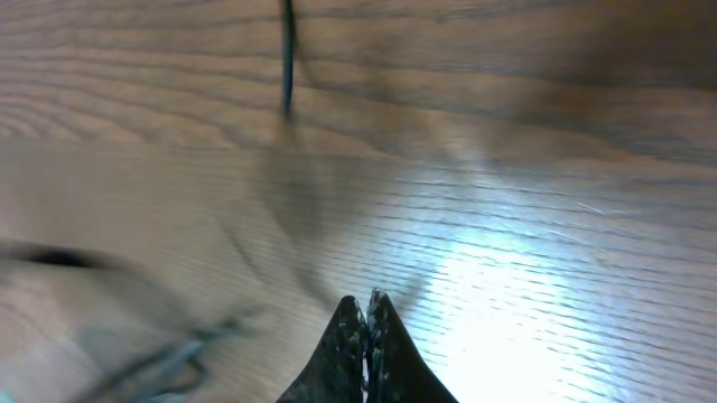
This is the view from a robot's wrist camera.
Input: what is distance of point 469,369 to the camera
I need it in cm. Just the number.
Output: 15.8
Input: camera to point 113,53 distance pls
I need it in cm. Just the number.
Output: 23.8
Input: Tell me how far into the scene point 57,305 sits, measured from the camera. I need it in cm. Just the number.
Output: 40.0
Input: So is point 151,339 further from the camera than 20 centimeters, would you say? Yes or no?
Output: yes
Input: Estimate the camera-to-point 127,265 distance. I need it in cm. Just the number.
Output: 29.6
